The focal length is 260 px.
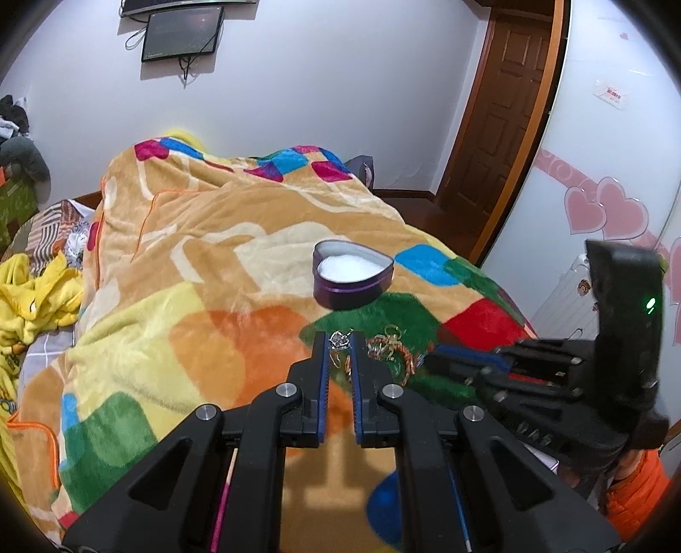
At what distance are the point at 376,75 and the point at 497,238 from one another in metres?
1.259

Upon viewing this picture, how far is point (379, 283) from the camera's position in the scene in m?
0.294

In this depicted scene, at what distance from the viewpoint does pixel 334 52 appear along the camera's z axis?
112.2cm

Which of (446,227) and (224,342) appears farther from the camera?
(446,227)

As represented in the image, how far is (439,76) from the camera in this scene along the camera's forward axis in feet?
4.854

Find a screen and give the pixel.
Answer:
[181,33]

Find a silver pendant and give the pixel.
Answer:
(339,339)

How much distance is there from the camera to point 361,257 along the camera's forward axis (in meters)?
0.327

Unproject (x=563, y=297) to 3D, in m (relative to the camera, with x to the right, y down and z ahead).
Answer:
(0.781, 0.079, 0.668)

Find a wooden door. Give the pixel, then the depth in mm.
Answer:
(502, 106), 1377 mm

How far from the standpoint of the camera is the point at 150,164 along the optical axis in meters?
0.466

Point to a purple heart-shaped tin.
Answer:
[351,274]

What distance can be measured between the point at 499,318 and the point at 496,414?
9.24 inches

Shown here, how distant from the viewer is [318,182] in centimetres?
76.4

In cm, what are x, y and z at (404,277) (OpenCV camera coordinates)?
(8.5, 0.5, 34.4)

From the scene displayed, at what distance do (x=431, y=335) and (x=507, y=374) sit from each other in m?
0.124

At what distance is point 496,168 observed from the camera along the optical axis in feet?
5.224

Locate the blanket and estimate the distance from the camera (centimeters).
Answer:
(212, 264), 29.3 centimeters

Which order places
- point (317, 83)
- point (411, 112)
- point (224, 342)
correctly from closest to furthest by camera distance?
point (224, 342)
point (317, 83)
point (411, 112)

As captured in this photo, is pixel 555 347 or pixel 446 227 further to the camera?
pixel 446 227

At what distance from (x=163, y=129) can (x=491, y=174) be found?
2.199m

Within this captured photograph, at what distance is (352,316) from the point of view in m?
0.278
